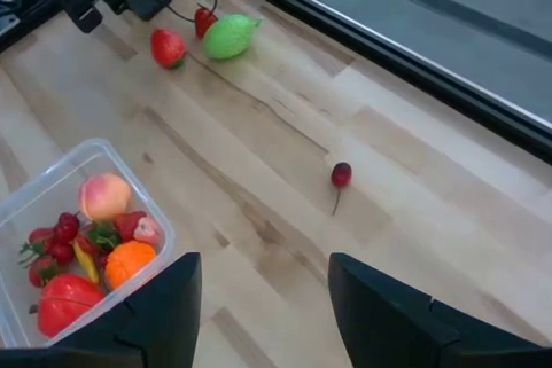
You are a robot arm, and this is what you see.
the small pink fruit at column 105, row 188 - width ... 5.0 cm
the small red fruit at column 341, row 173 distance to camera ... 37.3 cm
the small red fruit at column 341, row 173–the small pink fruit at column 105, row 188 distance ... 24.1 cm
